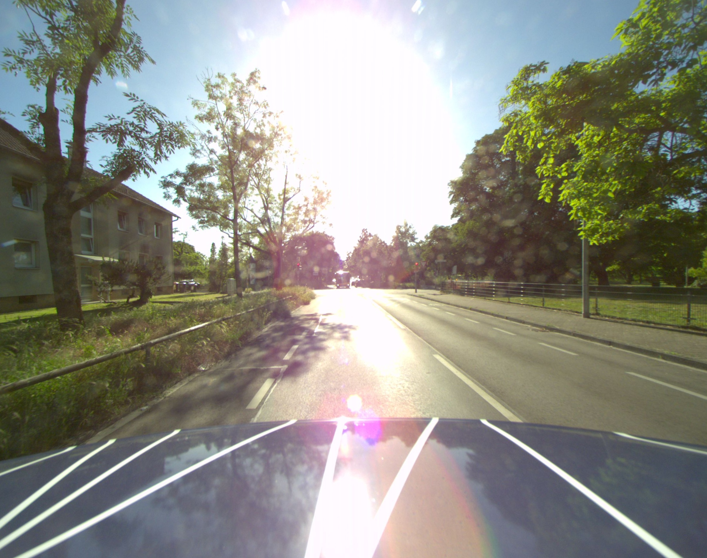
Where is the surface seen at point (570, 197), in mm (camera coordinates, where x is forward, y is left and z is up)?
(8355, -6335, 2374)

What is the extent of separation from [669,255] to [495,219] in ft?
33.1

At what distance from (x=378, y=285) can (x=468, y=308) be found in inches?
1522

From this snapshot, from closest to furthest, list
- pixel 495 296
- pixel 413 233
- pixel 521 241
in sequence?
pixel 495 296 < pixel 521 241 < pixel 413 233

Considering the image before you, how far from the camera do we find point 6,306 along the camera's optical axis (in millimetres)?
11340

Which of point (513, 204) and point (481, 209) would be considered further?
point (481, 209)

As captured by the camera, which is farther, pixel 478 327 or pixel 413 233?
pixel 413 233

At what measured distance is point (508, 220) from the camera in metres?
26.1

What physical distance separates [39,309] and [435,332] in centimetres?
1823

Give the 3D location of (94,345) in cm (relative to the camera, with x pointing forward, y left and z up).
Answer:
(524, 515, -132)

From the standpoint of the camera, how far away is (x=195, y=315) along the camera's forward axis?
8.53 meters

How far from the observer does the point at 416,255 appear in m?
61.1

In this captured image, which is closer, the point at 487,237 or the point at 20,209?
the point at 20,209

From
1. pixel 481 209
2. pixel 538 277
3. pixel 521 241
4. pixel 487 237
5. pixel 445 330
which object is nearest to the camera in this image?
pixel 445 330

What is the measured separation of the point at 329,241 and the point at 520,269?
48978 millimetres

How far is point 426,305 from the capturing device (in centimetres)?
1698

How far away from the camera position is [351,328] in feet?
30.9

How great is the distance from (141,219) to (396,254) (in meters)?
50.2

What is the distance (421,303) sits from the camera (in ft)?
61.1

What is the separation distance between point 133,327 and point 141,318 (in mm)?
1415

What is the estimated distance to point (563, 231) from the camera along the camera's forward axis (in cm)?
2003

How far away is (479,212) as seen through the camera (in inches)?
1050

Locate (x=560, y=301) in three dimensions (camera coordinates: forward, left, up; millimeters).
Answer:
(14001, -10178, -1139)
